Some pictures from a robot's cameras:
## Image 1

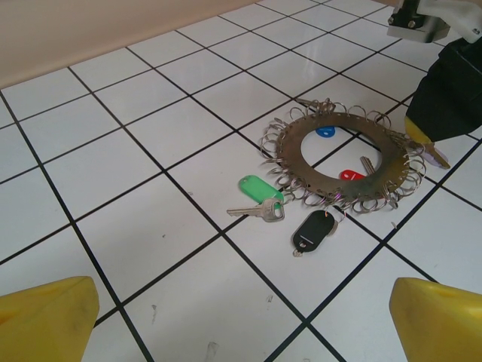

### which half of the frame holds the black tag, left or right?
right

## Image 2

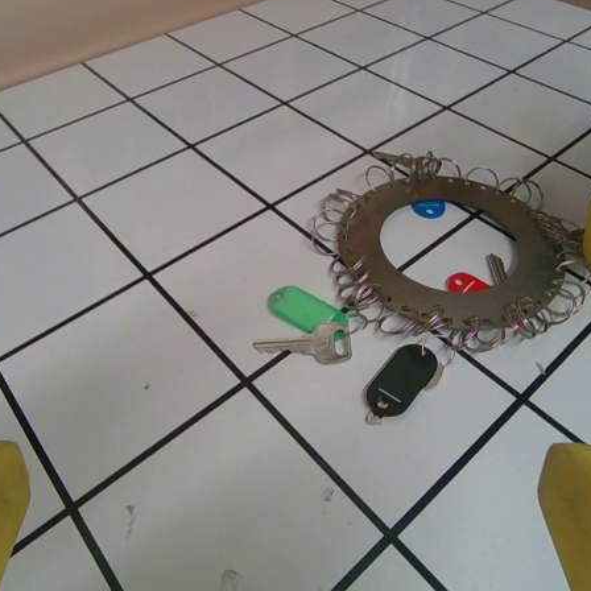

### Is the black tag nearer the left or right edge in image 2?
right

